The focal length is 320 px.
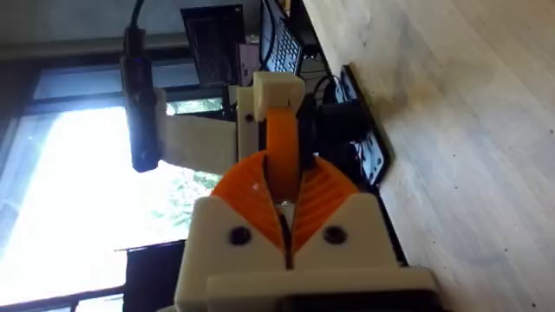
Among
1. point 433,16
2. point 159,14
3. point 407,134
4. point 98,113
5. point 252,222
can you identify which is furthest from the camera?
point 98,113

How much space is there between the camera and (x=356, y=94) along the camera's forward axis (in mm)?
503

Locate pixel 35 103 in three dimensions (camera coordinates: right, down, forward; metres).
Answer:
(-1.911, -0.376, 2.462)

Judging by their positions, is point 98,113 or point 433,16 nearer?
point 433,16

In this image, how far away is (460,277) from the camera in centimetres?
30.9

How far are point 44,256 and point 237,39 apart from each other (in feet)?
6.879

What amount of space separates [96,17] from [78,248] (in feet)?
5.542

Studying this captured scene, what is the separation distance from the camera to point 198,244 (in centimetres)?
13.6

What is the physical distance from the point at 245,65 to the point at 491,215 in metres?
1.668

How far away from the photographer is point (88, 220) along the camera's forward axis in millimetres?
2475

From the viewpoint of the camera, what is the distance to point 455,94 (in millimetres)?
295

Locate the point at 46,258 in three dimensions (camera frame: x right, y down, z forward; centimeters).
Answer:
(-171.0, 78.0, 230.1)

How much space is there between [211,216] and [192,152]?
7.99 inches

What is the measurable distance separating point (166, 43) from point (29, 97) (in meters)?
1.139

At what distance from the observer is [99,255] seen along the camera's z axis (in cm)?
239.1

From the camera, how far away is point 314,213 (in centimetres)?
16.3

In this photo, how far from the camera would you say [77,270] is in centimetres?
232.0

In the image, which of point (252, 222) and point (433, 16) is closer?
point (252, 222)

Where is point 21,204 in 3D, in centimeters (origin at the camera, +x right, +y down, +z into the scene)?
(-195.2, 40.1, 237.2)

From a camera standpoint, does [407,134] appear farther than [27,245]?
No

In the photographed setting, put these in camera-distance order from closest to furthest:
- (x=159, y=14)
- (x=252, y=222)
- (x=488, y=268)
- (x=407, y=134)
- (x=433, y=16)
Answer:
(x=252, y=222), (x=488, y=268), (x=433, y=16), (x=407, y=134), (x=159, y=14)

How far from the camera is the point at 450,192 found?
1.029 ft

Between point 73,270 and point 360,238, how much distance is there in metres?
2.804
